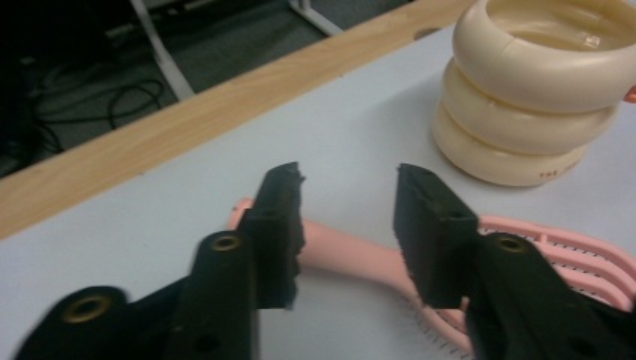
Depth-wise, of the spot at (455, 114) and the spot at (177, 30), the nearer is the spot at (455, 114).
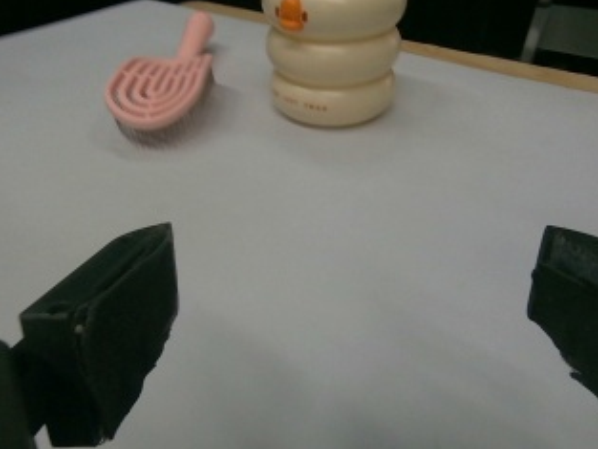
Depth-wise, of the spot at (199, 50) and the spot at (111, 130), the nearer is the spot at (111, 130).
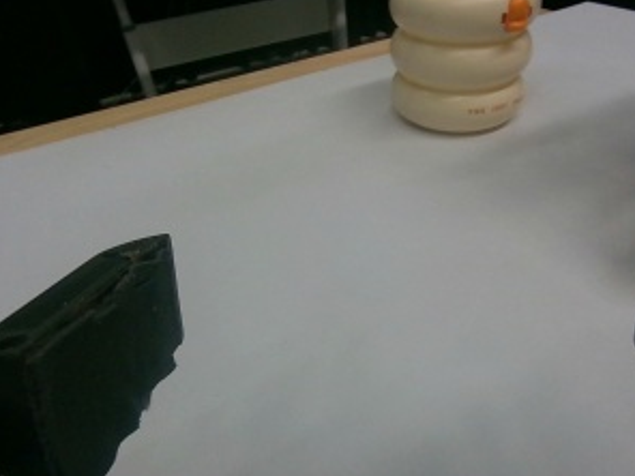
Depth-wise, of the spot at (427, 363) and the spot at (423, 103), the nearer is the spot at (427, 363).
